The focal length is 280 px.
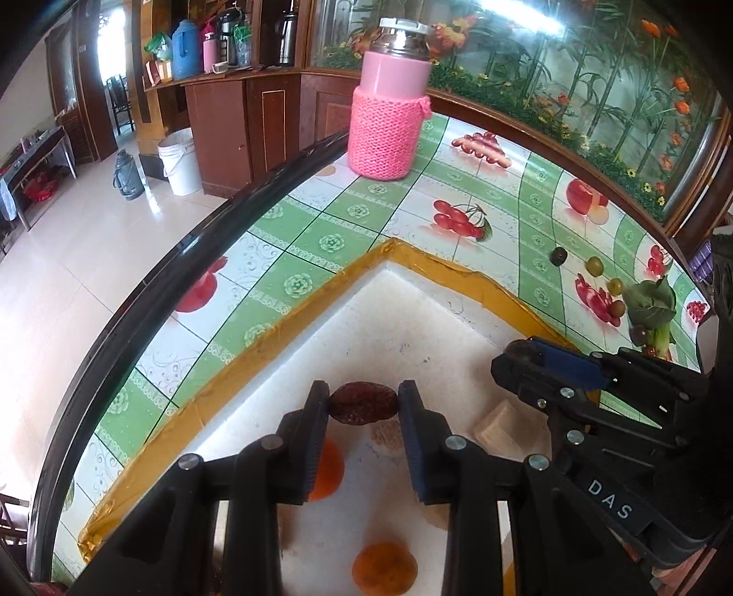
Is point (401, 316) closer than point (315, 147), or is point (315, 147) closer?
point (401, 316)

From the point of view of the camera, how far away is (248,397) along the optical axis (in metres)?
0.147

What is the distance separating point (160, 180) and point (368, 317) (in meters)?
2.182

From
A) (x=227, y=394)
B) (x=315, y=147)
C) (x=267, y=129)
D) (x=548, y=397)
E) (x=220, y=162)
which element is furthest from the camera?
(x=220, y=162)

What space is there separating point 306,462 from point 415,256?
0.493 feet

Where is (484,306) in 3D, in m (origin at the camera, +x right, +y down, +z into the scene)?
(0.082, -0.007, 0.175)

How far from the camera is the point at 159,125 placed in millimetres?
1109

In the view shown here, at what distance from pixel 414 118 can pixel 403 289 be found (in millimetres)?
178

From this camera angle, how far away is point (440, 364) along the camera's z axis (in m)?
0.177

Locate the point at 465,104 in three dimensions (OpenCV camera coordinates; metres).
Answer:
(0.371, -0.756, 0.746)

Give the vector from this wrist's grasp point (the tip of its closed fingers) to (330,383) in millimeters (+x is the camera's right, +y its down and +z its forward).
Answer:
(-18, 5, 30)

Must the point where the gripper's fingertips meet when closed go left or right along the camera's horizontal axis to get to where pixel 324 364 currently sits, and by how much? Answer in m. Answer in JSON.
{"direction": "left", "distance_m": 0.022}

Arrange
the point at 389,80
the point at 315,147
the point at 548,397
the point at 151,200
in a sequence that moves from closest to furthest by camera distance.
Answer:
the point at 548,397
the point at 389,80
the point at 315,147
the point at 151,200

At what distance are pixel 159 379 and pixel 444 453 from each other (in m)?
0.172

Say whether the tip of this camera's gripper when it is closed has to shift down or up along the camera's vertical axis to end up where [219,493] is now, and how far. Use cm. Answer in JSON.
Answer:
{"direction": "down", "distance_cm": 1.7}

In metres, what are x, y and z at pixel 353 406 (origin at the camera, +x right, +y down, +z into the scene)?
(-0.004, 0.038, 0.113)

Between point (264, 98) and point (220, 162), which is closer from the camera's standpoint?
point (264, 98)

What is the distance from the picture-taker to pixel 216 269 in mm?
193

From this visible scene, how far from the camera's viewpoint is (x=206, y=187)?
1350 mm

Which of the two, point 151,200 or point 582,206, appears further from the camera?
point 151,200

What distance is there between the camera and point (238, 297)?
186 mm

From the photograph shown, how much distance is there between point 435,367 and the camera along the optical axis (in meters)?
0.175

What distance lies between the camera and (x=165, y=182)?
1.458m

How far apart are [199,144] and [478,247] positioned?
5.040 ft

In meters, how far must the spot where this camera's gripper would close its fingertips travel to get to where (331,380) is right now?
0.036

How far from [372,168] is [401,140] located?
4.6 centimetres

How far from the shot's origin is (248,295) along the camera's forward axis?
0.188 metres
